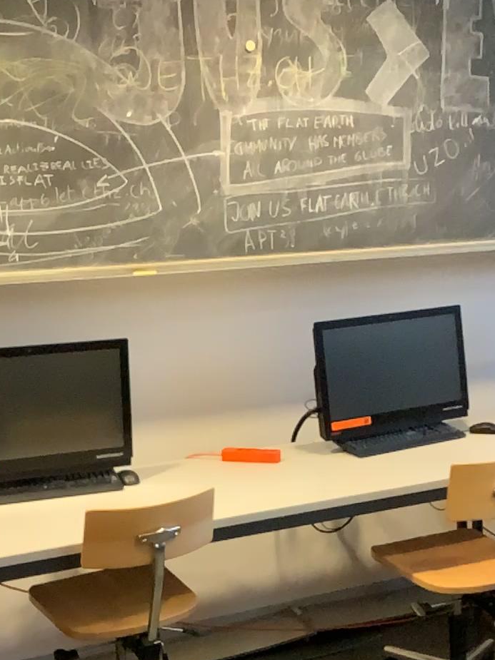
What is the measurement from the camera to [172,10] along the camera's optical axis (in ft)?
11.6

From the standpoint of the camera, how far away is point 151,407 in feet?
12.8

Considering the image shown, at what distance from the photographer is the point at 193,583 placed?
414 centimetres

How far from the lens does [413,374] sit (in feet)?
12.6

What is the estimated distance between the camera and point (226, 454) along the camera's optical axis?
356 centimetres

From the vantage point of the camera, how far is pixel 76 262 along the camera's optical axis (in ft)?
11.4

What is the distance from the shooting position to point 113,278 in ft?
12.2

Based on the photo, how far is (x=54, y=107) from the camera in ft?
11.2

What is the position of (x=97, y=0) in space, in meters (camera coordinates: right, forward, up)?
(-0.45, 3.43, 0.99)

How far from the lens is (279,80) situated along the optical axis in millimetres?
3722

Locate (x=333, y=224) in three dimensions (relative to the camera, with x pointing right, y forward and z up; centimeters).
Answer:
(29, 384, 35)
